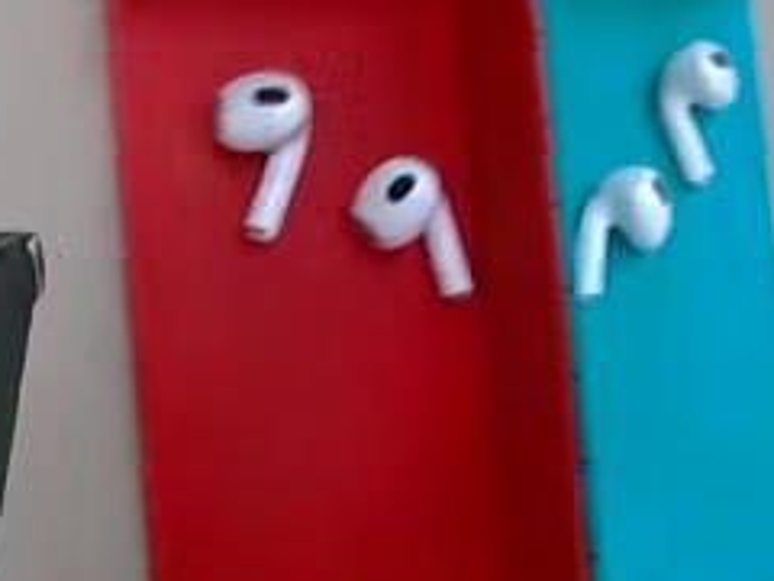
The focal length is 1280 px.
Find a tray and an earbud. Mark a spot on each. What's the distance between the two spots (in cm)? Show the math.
Tray: pixel (362, 514), depth ≈ 24.8 cm
Earbud: pixel (262, 108), depth ≈ 23.6 cm
Offset in the image plane ≈ 8.0 cm
Depth offset = 24.8 - 23.6 = 1.2 cm
Distance = sqrt(offset in the image plane^2 + depth offset^2) = sqrt(8.0^2 + 1.2^2) = 8.1 cm
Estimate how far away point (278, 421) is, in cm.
24.4
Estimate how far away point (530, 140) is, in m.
0.239
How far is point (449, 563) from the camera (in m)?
0.253
